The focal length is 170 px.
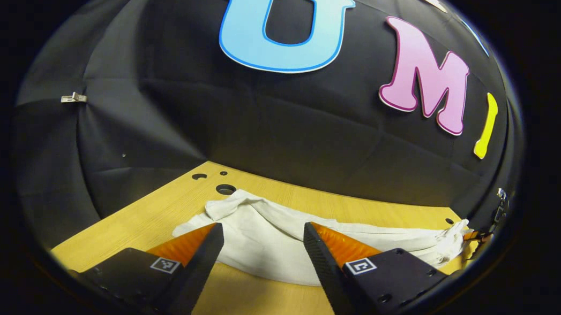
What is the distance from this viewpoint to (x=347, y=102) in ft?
1.136

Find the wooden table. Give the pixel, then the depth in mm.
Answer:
[152, 220], 235 mm

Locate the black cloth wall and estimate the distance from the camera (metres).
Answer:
[244,114], 0.407 metres

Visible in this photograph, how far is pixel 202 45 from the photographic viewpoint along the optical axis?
313mm

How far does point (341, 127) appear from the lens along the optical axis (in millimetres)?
380

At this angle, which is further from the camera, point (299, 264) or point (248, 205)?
point (248, 205)

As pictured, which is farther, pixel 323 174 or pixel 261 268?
pixel 323 174

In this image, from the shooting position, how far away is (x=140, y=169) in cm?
45.6

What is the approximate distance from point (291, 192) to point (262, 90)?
0.313 meters

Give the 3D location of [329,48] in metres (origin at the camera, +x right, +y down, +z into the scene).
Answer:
(0.111, -0.259, 0.286)

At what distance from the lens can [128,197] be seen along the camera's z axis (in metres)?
0.395

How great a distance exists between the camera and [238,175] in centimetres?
50.0

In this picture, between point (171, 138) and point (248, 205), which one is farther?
point (171, 138)

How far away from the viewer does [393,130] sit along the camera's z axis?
0.356m

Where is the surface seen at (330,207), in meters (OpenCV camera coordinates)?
(0.135, 0.153, 0.429)

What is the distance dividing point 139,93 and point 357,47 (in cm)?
64.0

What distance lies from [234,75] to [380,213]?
0.582 metres

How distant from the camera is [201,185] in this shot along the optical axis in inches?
15.82

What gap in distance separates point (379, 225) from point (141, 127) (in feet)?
2.580
